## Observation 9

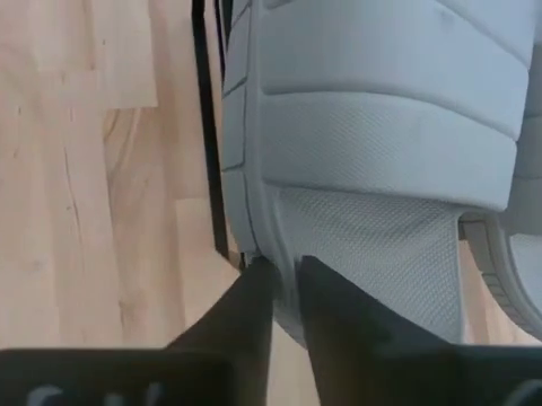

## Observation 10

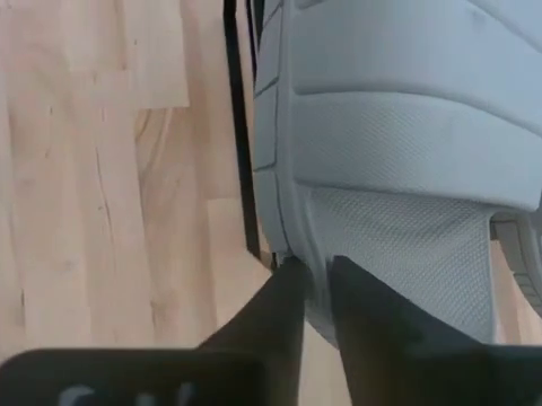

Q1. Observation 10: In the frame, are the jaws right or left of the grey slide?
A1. left

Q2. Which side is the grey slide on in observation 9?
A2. right

